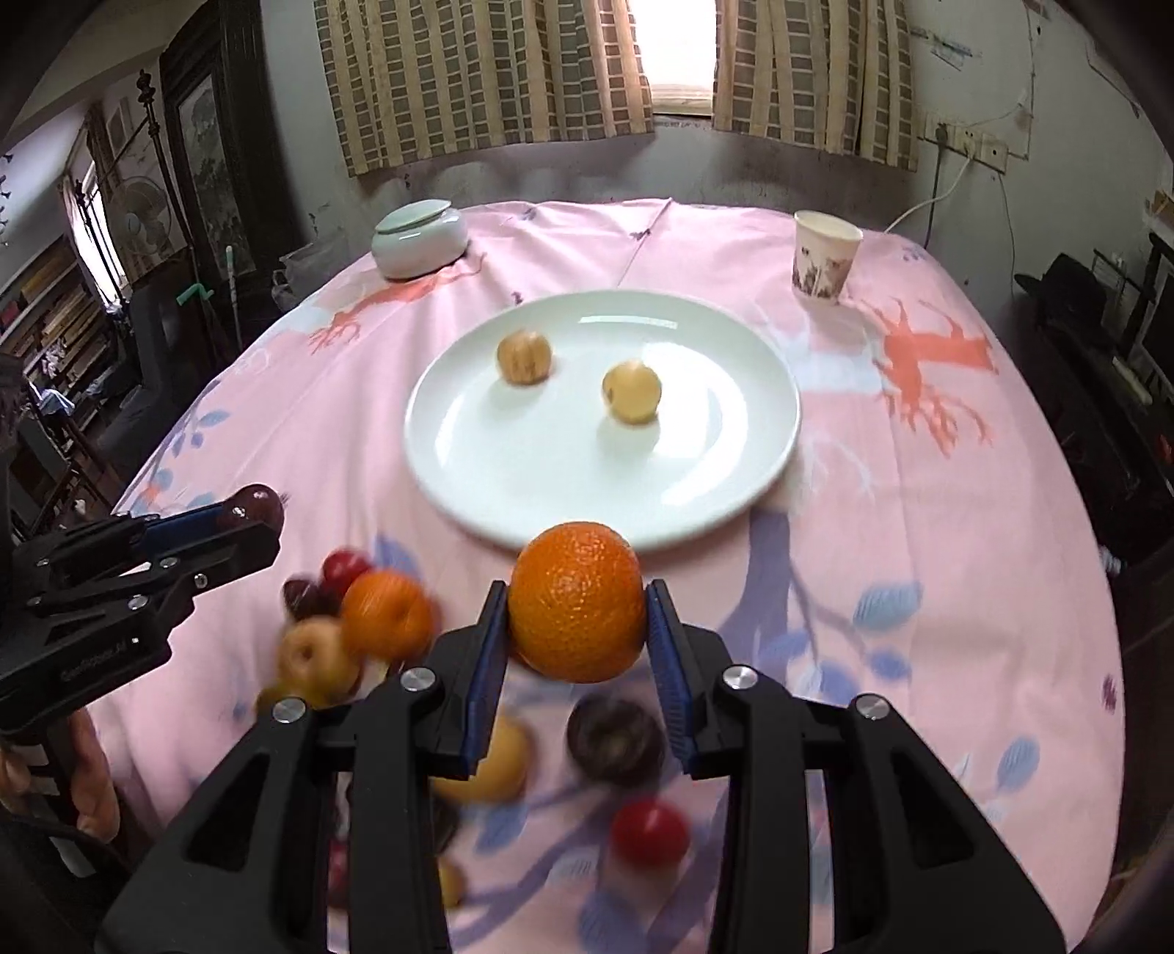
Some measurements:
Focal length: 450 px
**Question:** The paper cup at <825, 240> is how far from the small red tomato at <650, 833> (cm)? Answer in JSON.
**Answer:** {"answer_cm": 45.0}

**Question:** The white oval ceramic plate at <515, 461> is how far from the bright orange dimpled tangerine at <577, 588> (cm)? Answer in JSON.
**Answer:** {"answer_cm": 18.4}

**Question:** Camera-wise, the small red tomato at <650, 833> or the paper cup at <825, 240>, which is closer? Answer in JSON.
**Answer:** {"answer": "small red tomato"}

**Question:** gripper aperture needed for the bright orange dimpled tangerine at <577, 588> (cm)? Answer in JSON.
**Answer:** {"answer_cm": 3.5}

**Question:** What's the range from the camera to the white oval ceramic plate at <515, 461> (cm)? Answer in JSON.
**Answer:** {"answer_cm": 28.2}

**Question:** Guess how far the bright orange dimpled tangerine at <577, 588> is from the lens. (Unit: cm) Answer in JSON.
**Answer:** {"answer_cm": 10.7}

